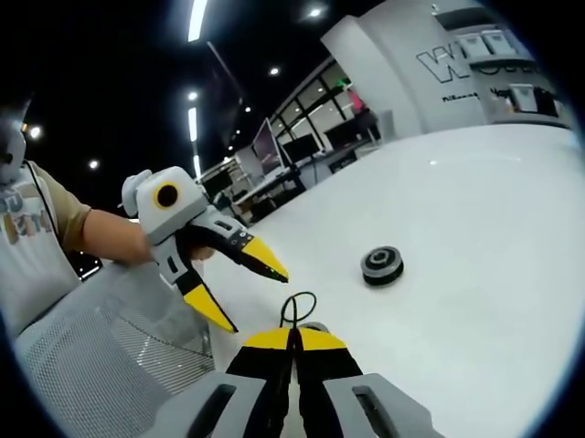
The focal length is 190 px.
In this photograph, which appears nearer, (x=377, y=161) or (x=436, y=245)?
(x=436, y=245)

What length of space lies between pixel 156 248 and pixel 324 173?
2.04m

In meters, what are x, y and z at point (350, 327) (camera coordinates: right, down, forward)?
(0.046, 0.080, 0.142)

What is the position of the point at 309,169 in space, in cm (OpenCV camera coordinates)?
(16.5, -69.6, 207.1)

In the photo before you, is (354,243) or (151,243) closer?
(151,243)

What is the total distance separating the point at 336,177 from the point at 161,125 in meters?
3.16

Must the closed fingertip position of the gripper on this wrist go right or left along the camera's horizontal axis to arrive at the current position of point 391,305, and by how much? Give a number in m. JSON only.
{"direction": "right", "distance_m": 0.077}

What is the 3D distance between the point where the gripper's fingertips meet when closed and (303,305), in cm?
7.3

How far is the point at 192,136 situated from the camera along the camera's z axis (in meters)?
2.99

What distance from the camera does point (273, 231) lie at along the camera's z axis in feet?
1.61

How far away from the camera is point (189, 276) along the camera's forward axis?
142 millimetres

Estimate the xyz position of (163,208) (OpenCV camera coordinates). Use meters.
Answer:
(-0.128, -0.023, 0.156)

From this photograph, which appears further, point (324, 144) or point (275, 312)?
point (324, 144)

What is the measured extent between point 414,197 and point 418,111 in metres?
2.11

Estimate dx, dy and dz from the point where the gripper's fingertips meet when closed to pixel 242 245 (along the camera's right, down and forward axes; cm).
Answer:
(-4.9, -4.9, 3.6)

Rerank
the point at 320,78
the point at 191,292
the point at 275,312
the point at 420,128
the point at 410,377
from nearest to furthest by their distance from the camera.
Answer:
1. the point at 410,377
2. the point at 191,292
3. the point at 275,312
4. the point at 420,128
5. the point at 320,78

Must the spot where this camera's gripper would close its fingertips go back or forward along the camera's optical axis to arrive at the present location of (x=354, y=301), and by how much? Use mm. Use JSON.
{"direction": "forward", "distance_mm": 40}

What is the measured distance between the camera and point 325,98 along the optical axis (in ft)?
9.82

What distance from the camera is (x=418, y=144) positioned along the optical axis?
2.020 ft

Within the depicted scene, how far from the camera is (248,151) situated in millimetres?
4377

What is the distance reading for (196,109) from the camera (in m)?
2.41

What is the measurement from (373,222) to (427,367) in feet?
0.75

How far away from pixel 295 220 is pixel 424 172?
33.2 centimetres

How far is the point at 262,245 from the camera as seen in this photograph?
0.17 meters

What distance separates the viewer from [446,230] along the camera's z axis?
17.1 cm

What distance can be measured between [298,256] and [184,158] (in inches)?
176.19

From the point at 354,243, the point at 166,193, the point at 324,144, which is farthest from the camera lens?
the point at 324,144
